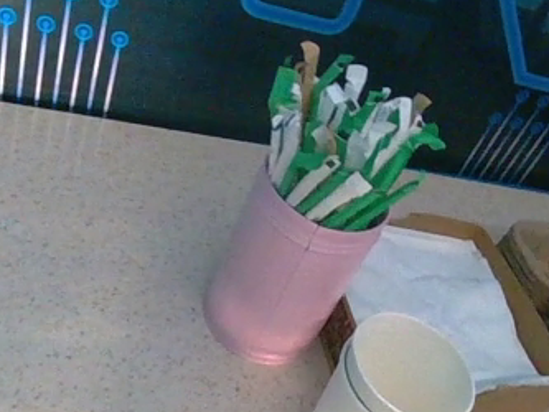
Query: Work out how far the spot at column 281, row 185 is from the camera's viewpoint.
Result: 43.8 cm
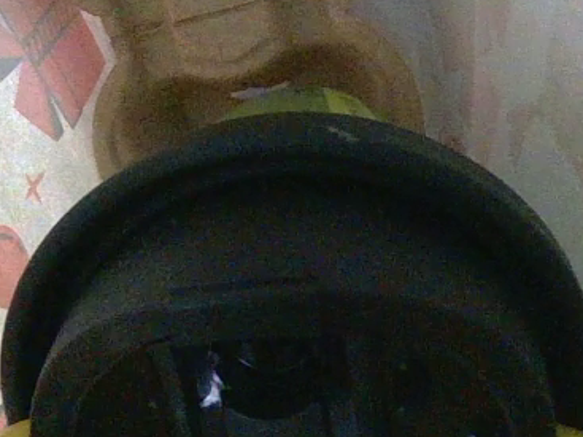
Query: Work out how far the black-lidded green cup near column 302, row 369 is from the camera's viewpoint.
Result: 7.5 cm
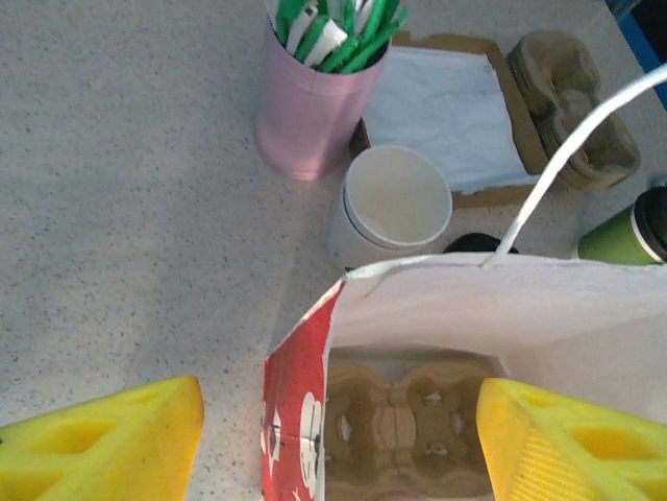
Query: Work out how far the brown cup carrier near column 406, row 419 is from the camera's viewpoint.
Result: 34.5 cm
